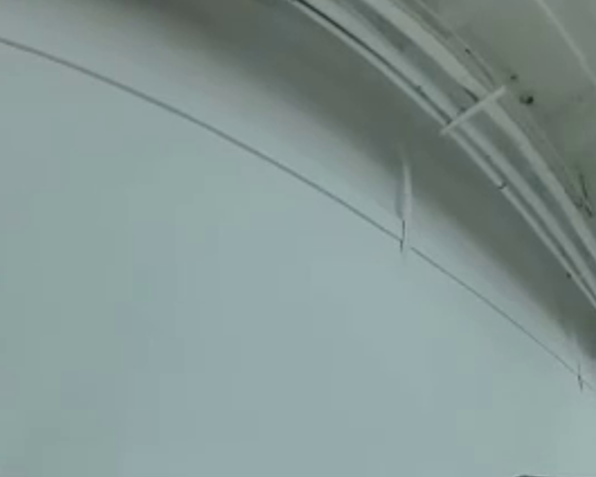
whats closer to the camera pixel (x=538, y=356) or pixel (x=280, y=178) Pixel (x=280, y=178)
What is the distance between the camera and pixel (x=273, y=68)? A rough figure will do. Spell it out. Five feet
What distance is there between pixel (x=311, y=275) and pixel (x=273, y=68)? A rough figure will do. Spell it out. Three feet
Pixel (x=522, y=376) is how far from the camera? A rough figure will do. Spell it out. Five feet
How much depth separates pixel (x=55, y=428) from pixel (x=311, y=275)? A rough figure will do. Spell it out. Two feet
